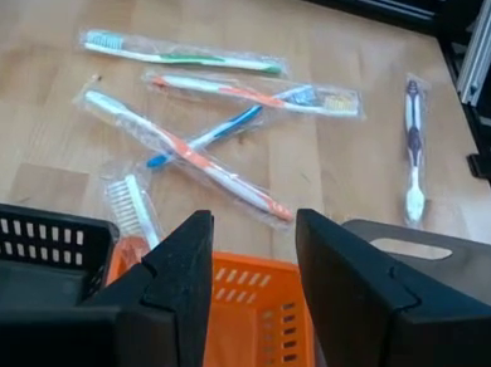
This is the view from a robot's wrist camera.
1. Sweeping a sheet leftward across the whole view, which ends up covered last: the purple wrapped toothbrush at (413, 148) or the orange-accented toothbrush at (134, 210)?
the orange-accented toothbrush
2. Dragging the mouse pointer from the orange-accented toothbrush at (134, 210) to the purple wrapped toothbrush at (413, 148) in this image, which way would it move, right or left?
right
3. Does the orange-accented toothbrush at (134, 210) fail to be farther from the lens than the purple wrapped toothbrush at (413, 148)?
yes
